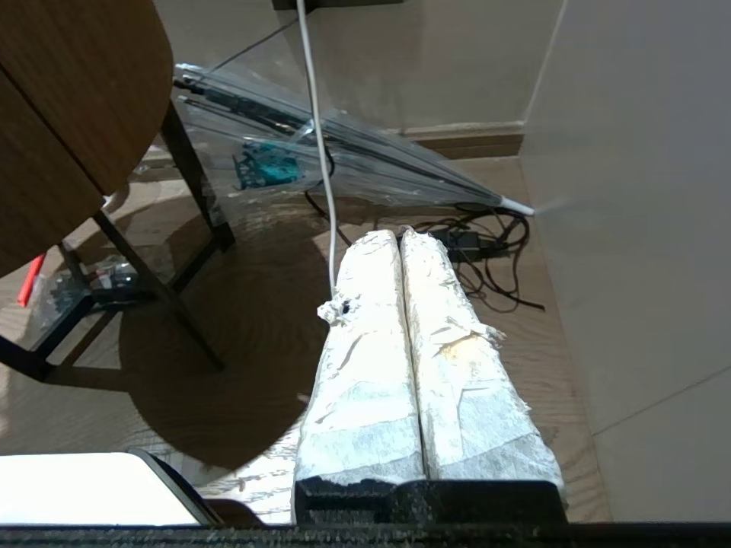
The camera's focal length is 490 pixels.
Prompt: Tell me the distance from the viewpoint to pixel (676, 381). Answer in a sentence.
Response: It's about 449mm away.

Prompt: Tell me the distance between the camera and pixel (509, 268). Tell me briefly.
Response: Close to 790mm.

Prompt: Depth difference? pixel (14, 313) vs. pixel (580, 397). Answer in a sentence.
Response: Pixel (14, 313) is farther by 128mm.

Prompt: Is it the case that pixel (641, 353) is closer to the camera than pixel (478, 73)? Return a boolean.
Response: true

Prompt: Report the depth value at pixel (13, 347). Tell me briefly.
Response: Depth: 773mm.

